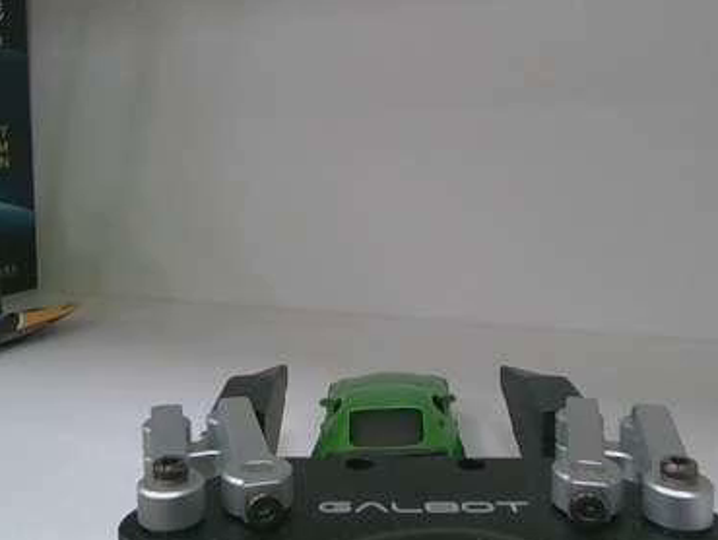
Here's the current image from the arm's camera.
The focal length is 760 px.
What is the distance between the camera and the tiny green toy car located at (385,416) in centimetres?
Its depth is about 20.6 centimeters.
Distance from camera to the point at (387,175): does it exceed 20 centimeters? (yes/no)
yes
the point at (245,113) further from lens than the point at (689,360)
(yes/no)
yes
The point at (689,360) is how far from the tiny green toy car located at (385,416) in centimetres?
They're about 14.4 centimeters apart.
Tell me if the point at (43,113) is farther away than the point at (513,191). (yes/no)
yes
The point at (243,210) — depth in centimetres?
Depth: 40.6 centimeters.
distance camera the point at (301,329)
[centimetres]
The camera is 36.2 centimeters from the point at (301,329).
